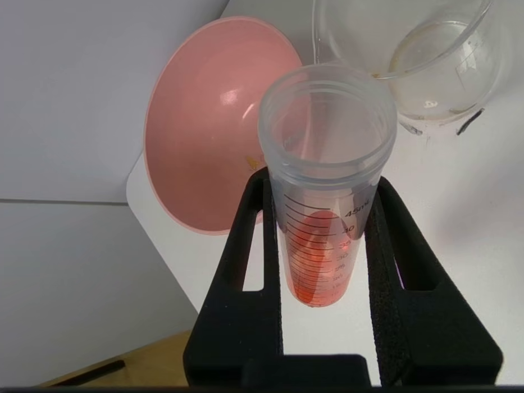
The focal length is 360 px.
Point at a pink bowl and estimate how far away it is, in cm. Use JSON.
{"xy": [203, 151], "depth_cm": 31.3}
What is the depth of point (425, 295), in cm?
7.6
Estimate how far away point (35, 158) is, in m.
0.325
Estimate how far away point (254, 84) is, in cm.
29.8
